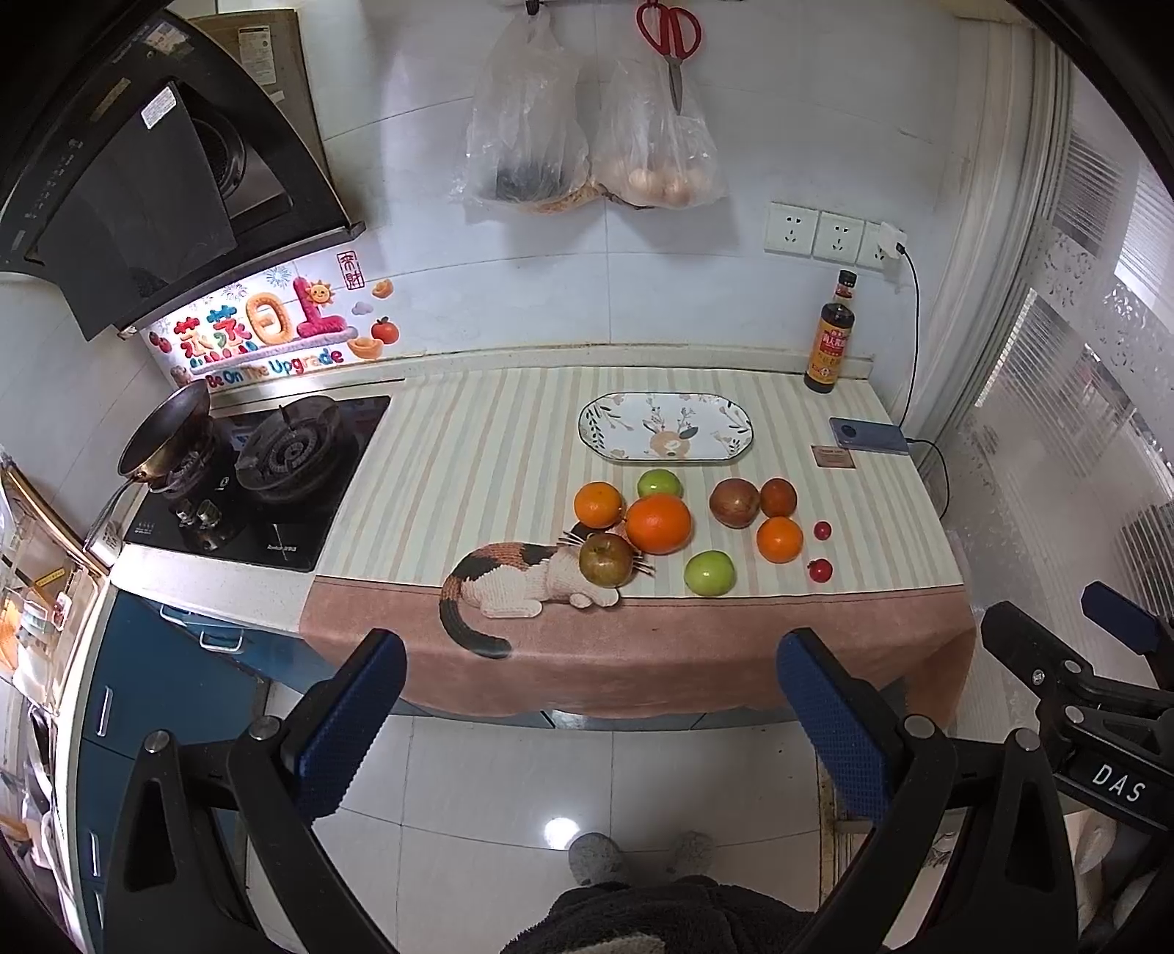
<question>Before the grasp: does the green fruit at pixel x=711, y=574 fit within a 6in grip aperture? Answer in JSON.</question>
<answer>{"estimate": true}</answer>
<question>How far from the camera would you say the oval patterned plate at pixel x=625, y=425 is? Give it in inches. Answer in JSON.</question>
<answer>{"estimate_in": 28.4}</answer>
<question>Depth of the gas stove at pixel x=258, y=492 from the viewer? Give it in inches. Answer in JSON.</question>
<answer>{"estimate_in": 26.2}</answer>
